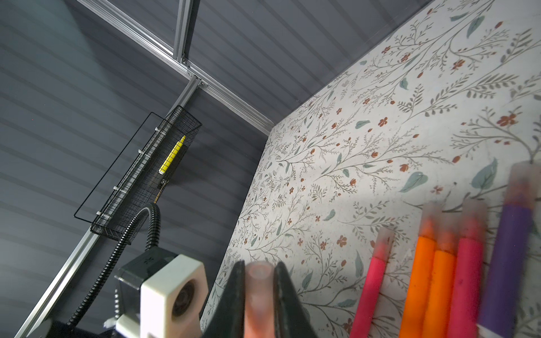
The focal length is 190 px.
How far from the camera would you say the point at (134,190) is? Answer in centimeters. Number only.
59.8
Between the point at (417,133) and the point at (70,15), which is further from where the shot was taken?
point at (70,15)
What's the camera depth reading for the point at (483,134)? Answer in centimeters. Number only.
19.9
Relative to the camera, is the point at (57,117) nearer than the point at (285,254)? (Y/N)
N.
Depth to the point at (76,160), please. Answer in centimeters. Number only.
55.3
What's the 3D distance the point at (483,134) to the point at (57,117)? Answer in centimeters. Number only.
91.1
How far apart, point to point, are the point at (417,133) and the point at (285,254)? Answer in centimeters. Number only.
29.1
